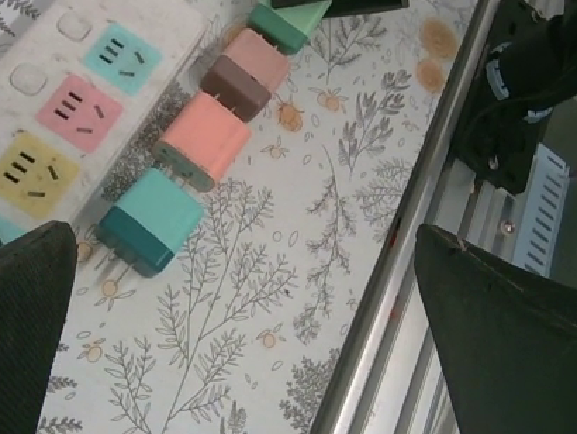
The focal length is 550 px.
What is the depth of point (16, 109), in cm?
27.6
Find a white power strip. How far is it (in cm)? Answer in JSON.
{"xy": [28, 145], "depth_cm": 27.3}
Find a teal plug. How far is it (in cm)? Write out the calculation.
Location: (148, 226)
Opposite edges: (119, 198), (181, 248)
Apparent size = sqrt((181 - 119)^2 + (248 - 198)^2) = 80 px
Real size: about 4.1 cm
Distance from the camera = focal length * real size / apparent size = 550 * 4.1 / 80 = 28.2 cm
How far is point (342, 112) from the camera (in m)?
0.397
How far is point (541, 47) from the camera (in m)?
0.412
